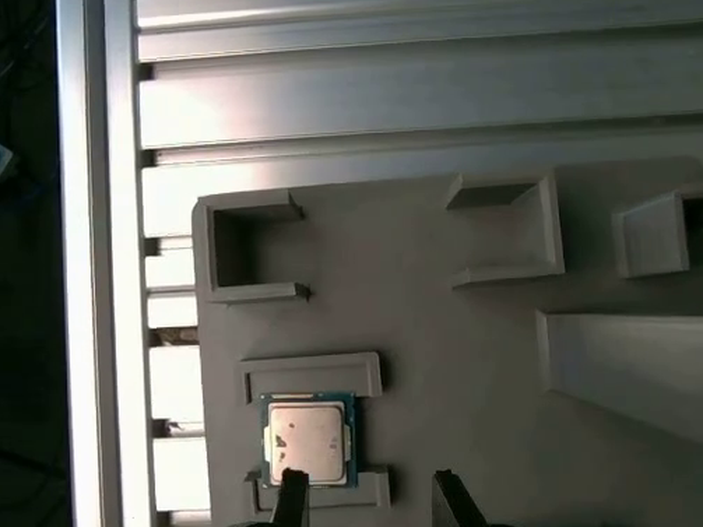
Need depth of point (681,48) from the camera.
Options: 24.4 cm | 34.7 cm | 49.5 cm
24.4 cm

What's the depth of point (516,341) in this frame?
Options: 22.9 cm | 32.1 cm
22.9 cm

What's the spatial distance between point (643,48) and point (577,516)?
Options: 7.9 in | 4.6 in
7.9 in

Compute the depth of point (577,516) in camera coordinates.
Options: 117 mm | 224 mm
224 mm

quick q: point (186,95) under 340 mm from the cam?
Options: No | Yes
Yes

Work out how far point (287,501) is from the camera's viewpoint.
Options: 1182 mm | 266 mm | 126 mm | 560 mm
126 mm

